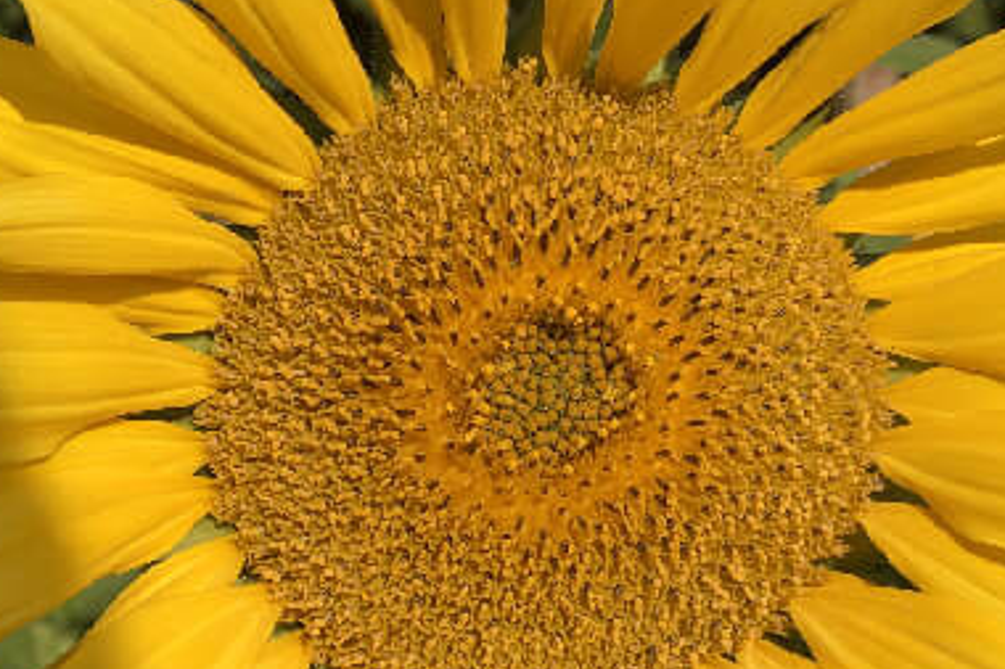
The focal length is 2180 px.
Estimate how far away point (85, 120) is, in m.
0.323
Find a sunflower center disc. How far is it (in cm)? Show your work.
Pixel: (540, 403)
Edges: (239, 535), (847, 265)
Size in the image = √((847 - 239)² + (535 - 265)²) = 665 px
Real size ≈ 10.2 cm
Depth = focal length · real size / size in the image = 2180 · 10.2 / 665 = 33.4 cm
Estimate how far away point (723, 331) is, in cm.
32.9
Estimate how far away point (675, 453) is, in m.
0.335
